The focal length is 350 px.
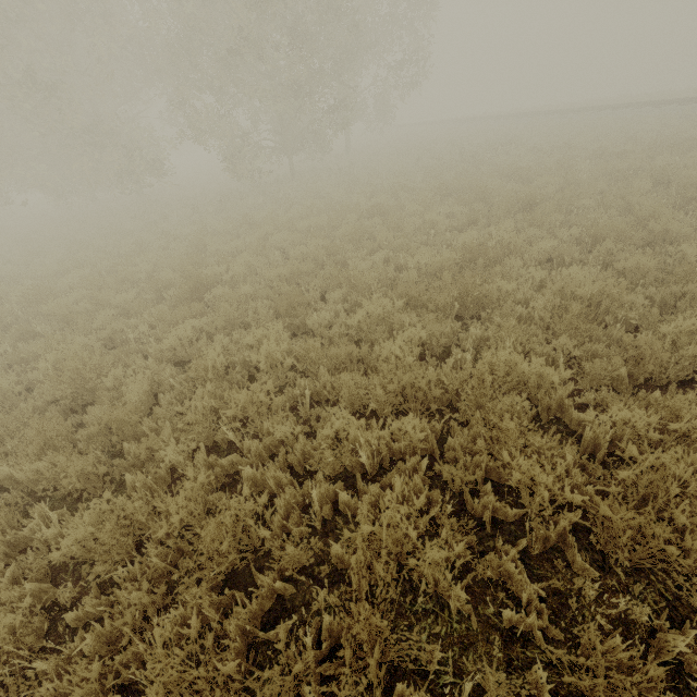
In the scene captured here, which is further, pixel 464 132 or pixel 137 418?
pixel 464 132

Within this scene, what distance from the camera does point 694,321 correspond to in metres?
3.97

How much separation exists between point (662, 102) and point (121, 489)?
3092 centimetres

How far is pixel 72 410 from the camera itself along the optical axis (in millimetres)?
5449

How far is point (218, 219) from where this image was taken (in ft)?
49.1

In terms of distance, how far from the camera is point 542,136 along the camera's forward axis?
18438 millimetres

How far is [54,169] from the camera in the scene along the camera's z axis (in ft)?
65.6

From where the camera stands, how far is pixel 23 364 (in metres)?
6.36

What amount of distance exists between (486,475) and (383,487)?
3.36 feet

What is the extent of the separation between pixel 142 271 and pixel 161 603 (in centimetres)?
919

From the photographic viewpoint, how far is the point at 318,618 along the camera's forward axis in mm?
2537

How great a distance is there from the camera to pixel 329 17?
15.3 meters

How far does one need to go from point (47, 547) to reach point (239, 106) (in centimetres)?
2111

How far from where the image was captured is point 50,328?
776 cm

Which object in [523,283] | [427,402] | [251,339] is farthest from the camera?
[523,283]

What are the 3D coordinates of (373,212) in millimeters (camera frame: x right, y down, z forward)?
(772, -4274, 10984)

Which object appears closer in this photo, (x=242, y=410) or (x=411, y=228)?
(x=242, y=410)

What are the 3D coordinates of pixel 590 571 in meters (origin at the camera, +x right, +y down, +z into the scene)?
(1.77, 1.63, 2.55)

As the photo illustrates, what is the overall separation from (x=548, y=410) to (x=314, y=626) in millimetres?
3085

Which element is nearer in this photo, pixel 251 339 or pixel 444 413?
pixel 444 413

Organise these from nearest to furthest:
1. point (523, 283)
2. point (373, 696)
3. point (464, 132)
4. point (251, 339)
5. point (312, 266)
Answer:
point (373, 696) → point (251, 339) → point (523, 283) → point (312, 266) → point (464, 132)

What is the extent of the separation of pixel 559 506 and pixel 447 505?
1.05m

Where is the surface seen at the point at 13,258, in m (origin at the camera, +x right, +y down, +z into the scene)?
(-12.91, -3.46, 13.44)
